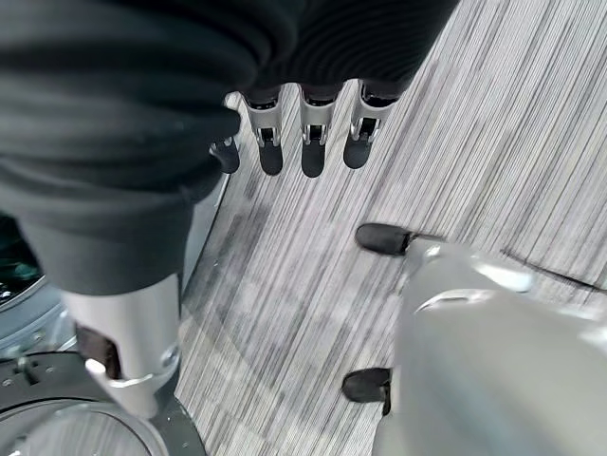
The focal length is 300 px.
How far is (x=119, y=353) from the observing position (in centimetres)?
7.4

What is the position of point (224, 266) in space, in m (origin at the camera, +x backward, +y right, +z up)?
(-0.720, -0.156, -0.058)

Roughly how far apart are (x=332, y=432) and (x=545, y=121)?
0.745m

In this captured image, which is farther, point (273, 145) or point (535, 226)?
point (535, 226)

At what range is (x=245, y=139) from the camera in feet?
2.253

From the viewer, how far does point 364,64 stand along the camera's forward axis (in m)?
0.084

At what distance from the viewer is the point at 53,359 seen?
44.6 centimetres

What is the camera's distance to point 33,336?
0.440m

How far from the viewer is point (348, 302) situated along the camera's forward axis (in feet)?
2.095

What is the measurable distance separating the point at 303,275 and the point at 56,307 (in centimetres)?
44.1

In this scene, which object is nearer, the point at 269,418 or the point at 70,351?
the point at 70,351

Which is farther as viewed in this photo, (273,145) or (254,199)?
(254,199)

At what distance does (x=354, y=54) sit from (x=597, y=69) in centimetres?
72.4

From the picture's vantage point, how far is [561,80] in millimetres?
528

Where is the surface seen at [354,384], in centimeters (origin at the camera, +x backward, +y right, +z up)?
(-63.1, 13.7, -29.8)

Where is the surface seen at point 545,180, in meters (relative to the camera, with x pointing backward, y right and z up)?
(-0.547, 0.468, 0.113)

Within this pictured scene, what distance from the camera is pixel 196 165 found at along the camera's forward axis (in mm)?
65

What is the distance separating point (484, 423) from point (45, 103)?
20.5 centimetres

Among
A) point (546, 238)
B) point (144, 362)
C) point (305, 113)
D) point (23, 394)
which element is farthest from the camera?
point (546, 238)

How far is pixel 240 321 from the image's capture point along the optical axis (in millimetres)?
713

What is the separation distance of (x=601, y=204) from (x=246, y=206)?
67.6 cm

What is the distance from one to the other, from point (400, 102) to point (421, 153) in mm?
111

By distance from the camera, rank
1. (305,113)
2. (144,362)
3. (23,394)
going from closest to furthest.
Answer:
(144,362), (305,113), (23,394)
